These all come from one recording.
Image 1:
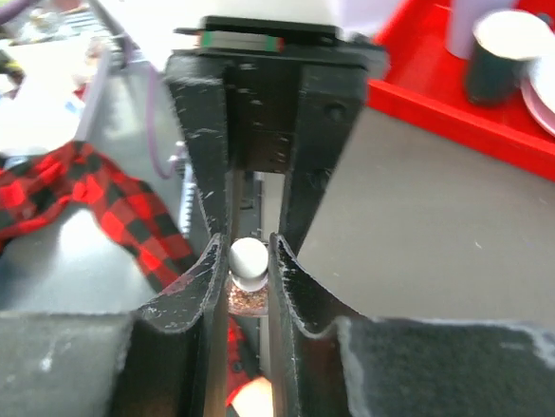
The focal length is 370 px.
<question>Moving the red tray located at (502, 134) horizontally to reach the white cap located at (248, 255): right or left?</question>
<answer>Left</answer>
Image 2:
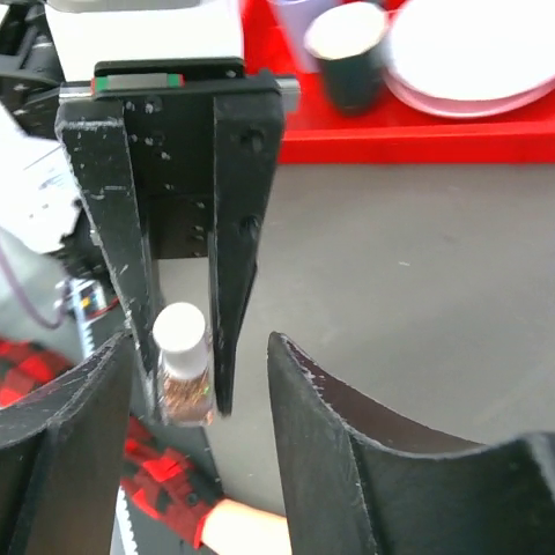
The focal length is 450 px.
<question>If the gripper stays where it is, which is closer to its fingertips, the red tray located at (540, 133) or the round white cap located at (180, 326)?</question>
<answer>The round white cap</answer>
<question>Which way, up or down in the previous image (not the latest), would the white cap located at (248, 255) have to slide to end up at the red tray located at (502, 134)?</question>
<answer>Up</answer>
